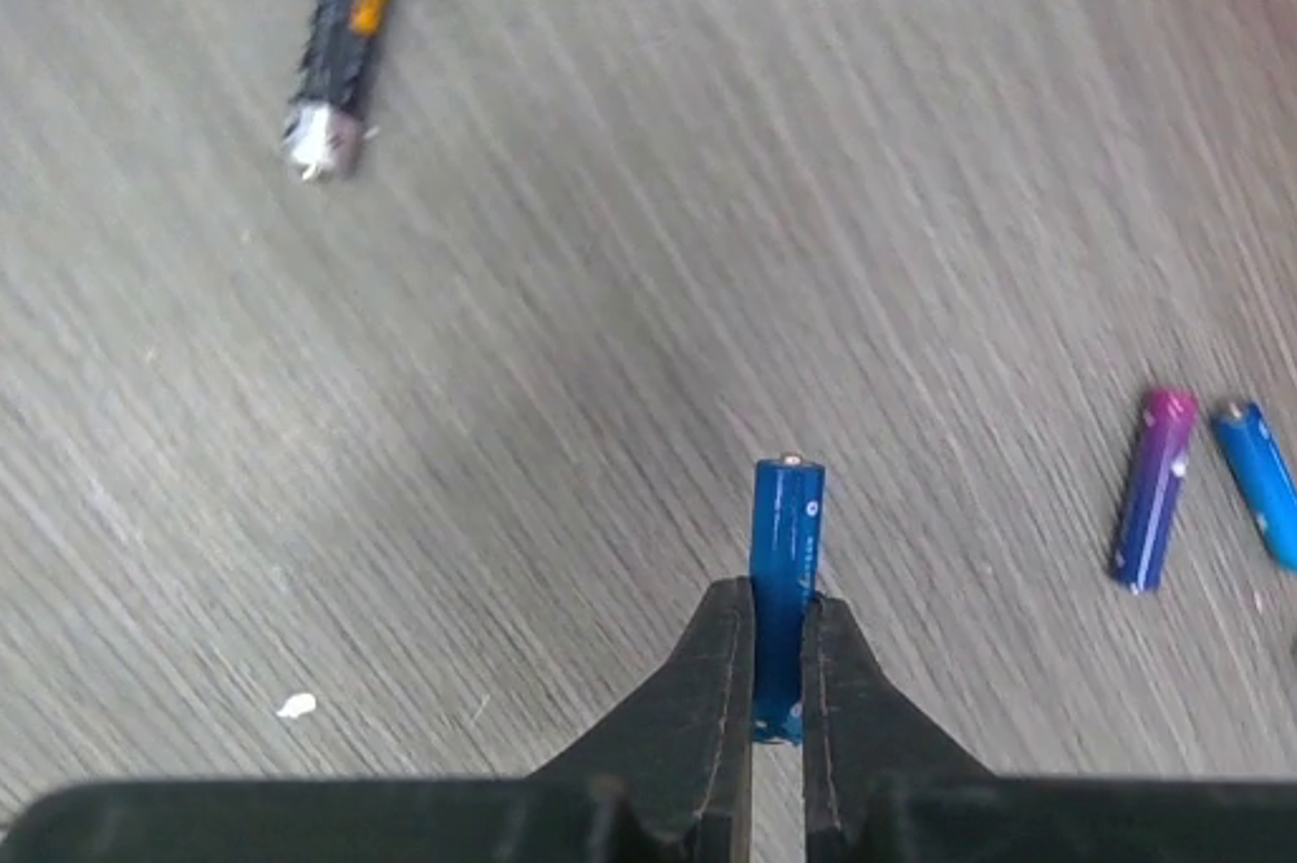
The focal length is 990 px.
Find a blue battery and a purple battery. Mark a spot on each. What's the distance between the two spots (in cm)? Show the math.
Blue battery: pixel (786, 521), depth ~ 13.8 cm
Purple battery: pixel (1156, 478), depth ~ 20.7 cm
Offset in the image plane ~ 7.7 cm
Depth offset = 20.7 - 13.8 = 6.9 cm
Total distance = sqrt(offset in the image plane**2 + depth offset**2) = sqrt(7.7**2 + 6.9**2) = 10.3 cm
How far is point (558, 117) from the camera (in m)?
0.166
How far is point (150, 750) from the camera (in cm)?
16.0
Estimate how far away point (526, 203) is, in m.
0.167
